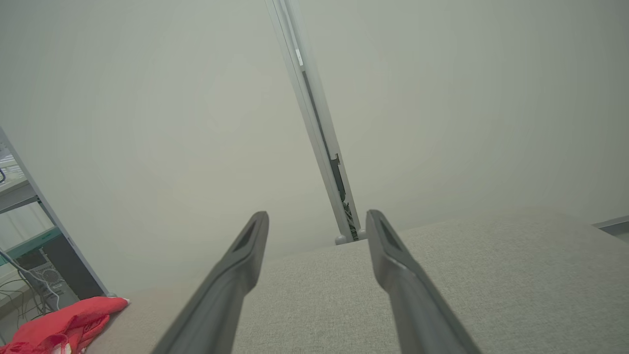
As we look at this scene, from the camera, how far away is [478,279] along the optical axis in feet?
0.941

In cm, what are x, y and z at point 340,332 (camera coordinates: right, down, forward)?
(3.1, 17.8, 27.4)

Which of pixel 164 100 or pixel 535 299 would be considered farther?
pixel 164 100

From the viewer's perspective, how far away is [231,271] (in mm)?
77

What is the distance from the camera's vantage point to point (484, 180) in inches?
25.35

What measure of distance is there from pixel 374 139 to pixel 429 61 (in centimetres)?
23.1

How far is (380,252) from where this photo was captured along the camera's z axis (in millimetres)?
82

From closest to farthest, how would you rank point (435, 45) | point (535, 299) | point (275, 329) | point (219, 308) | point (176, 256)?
point (219, 308)
point (535, 299)
point (275, 329)
point (435, 45)
point (176, 256)

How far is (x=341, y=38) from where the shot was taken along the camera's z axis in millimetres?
604

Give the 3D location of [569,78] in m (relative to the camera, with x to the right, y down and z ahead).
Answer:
(0.619, -0.237, 0.548)

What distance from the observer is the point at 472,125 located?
2.006 ft

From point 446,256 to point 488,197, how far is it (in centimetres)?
43.1

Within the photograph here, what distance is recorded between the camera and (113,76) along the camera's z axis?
661mm

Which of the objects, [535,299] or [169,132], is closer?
[535,299]

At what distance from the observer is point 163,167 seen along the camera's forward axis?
29.04 inches

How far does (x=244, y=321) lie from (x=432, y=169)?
575 millimetres

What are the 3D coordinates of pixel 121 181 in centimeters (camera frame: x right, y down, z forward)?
(-60.8, 1.6, 75.6)

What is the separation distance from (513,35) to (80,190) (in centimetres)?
131.1

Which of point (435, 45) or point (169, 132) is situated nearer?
point (435, 45)

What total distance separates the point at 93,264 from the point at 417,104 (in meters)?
1.223

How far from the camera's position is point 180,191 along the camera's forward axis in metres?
0.755

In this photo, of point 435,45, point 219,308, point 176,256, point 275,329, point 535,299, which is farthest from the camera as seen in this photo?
point 176,256

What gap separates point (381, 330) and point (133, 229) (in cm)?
87.4
